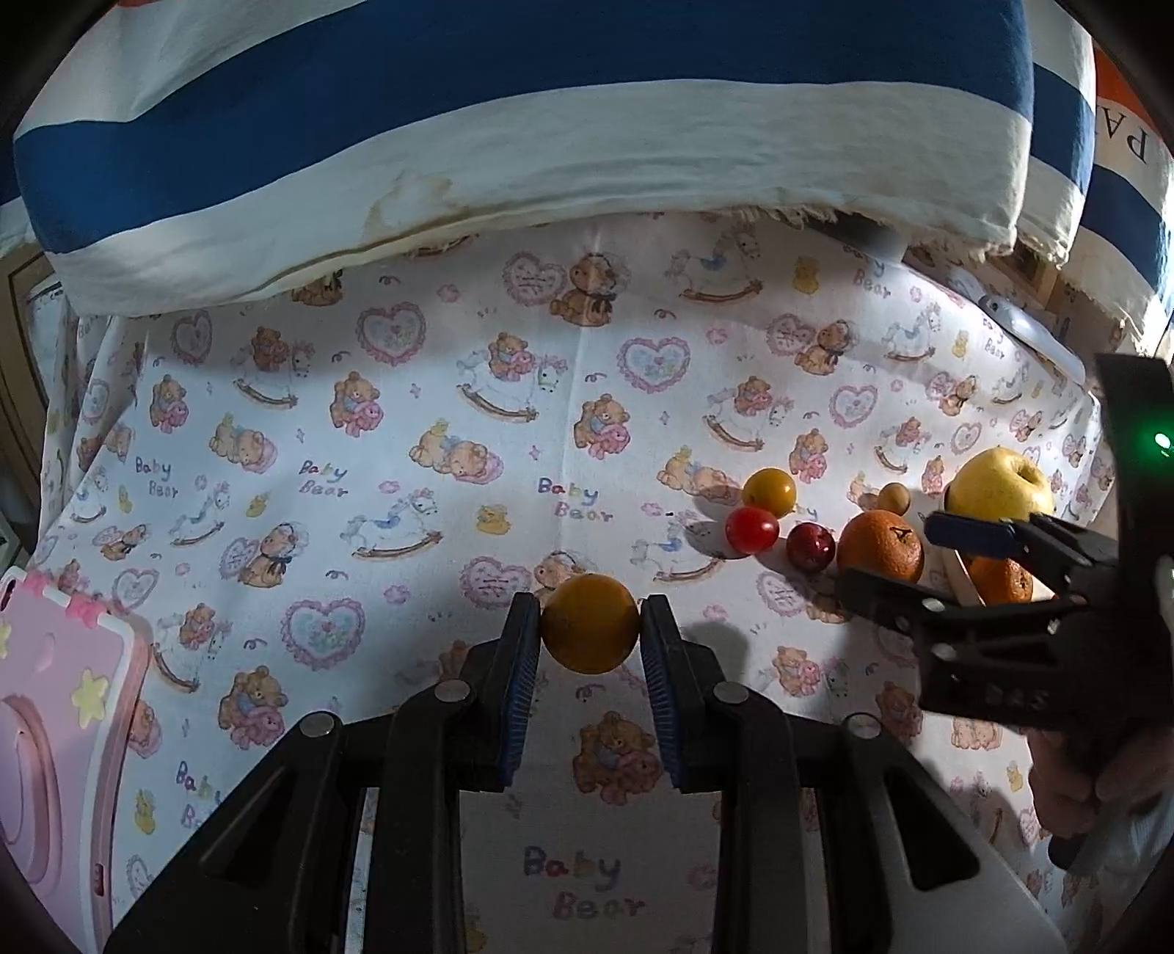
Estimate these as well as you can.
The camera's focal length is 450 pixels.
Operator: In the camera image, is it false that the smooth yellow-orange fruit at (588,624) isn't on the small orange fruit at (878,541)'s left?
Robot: yes
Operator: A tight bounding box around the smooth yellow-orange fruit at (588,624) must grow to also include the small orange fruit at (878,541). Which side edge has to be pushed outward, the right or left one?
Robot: right
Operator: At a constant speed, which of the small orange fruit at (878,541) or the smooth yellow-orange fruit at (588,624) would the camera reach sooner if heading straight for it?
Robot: the smooth yellow-orange fruit
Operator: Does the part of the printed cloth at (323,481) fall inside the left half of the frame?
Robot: yes
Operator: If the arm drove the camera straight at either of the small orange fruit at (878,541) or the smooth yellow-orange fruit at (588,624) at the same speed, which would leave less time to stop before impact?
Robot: the smooth yellow-orange fruit
